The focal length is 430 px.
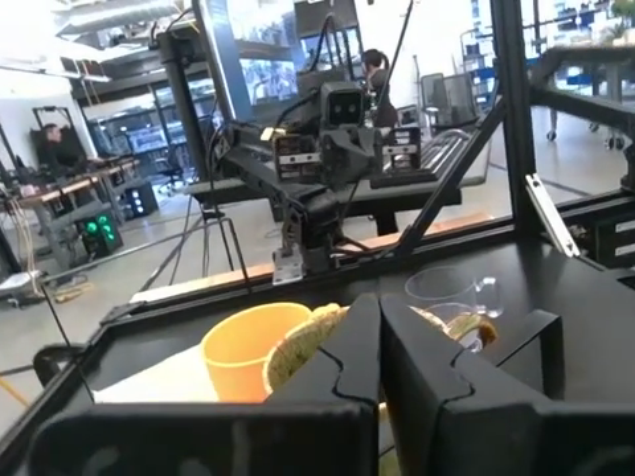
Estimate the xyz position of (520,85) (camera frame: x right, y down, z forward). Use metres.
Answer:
(0.310, -0.233, 0.637)

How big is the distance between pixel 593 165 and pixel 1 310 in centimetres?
514.4

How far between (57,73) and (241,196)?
4456 millimetres

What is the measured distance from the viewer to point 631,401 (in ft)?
1.11

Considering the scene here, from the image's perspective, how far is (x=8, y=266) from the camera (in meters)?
3.91

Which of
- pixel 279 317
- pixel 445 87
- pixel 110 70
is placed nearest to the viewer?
pixel 279 317

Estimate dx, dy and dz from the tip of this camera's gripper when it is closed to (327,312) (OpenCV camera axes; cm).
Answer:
(-0.9, 2.7, 16.2)

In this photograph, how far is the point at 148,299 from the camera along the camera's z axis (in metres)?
0.80

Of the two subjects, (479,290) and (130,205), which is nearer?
(479,290)

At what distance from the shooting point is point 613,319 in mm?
441

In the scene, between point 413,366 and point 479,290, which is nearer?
point 413,366

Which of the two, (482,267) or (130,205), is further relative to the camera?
(130,205)

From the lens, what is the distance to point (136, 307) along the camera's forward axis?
2.504 feet

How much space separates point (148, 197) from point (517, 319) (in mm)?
5041

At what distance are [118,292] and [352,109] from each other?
3.52 meters

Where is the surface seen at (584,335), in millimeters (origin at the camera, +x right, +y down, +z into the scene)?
(279, 102, 430)

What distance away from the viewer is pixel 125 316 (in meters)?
0.73

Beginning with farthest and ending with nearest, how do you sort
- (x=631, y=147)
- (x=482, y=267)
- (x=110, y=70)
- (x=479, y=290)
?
(x=110, y=70) → (x=631, y=147) → (x=482, y=267) → (x=479, y=290)

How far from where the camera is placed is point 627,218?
70.6cm

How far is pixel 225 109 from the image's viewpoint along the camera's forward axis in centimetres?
103.6

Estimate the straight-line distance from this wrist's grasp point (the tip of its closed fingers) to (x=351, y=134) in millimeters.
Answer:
422

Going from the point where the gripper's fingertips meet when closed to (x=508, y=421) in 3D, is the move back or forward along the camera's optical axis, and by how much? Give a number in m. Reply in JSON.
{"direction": "back", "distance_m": 0.067}

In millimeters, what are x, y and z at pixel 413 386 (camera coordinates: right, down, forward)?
(17, 26, 73)

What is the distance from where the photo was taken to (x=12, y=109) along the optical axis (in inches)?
170.34

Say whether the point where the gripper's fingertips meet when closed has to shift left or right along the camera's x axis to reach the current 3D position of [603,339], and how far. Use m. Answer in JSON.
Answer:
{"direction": "right", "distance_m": 0.275}

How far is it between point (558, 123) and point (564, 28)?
1.03 meters

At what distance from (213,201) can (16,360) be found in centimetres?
245.8
